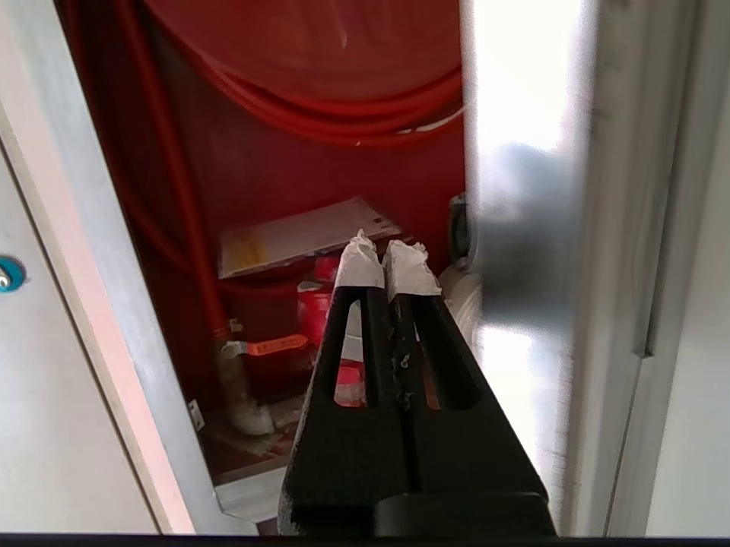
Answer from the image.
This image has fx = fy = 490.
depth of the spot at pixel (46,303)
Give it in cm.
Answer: Approximately 65.2 cm
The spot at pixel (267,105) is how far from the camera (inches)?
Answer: Approximately 20.1 in
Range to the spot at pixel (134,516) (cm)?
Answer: Approximately 81.7 cm
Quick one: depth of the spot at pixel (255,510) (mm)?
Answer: Approximately 601 mm
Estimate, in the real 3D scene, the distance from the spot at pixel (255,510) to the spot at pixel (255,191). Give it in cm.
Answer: Approximately 39.7 cm
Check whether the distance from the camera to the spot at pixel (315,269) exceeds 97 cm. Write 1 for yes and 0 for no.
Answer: 0
